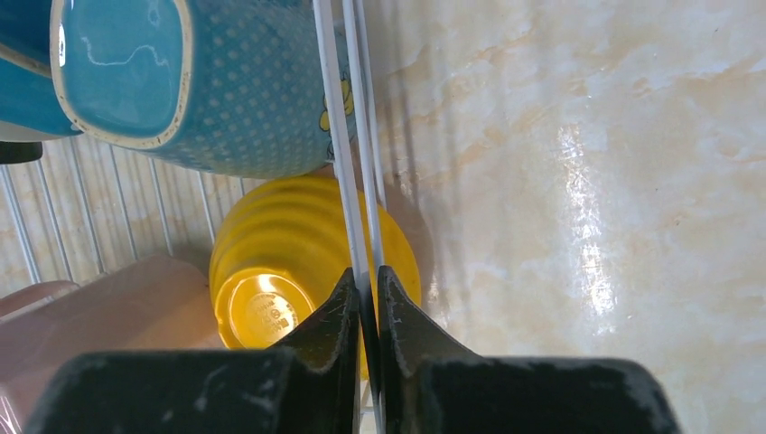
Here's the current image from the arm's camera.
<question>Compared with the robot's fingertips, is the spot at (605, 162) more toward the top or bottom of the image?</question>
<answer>top</answer>
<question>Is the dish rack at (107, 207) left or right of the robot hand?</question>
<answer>left</answer>
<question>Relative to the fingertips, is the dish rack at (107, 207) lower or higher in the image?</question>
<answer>higher</answer>
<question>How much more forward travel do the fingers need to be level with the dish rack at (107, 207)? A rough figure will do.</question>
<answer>11cm</answer>
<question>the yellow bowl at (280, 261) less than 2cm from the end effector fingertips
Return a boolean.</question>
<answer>false</answer>
